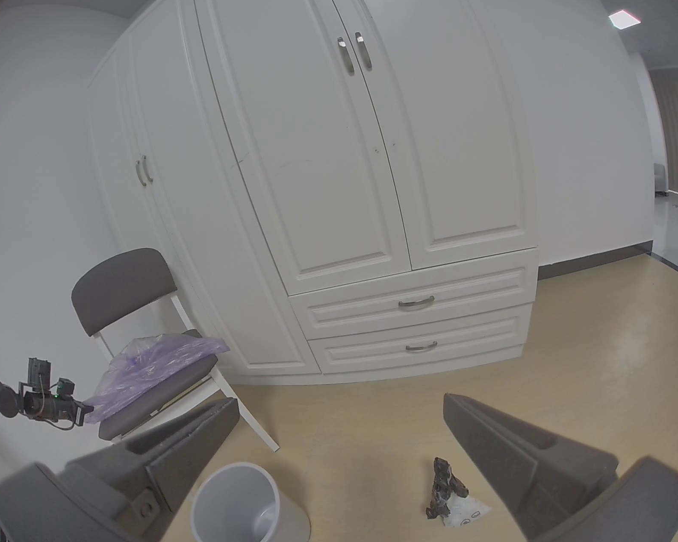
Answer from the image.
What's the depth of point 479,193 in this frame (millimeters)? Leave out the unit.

511

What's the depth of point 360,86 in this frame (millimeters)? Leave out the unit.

463

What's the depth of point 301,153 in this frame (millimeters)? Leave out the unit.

548

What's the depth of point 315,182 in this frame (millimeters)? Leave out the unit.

573

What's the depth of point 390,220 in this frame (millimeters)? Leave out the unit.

581

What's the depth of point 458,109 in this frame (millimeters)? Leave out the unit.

444

